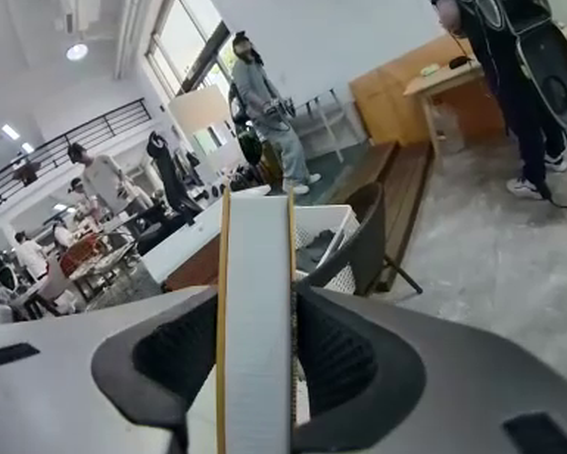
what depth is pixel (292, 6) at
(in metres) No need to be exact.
2.0
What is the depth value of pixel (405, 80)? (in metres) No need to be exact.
1.9
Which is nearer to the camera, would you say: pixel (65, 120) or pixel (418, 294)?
pixel (418, 294)
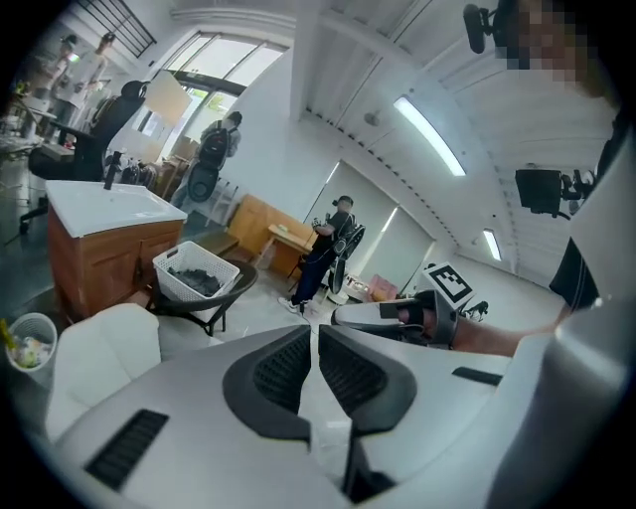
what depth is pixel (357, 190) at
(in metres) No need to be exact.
3.2
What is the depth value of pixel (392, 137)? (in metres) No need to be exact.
2.1
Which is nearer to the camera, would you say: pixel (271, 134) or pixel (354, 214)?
pixel (271, 134)
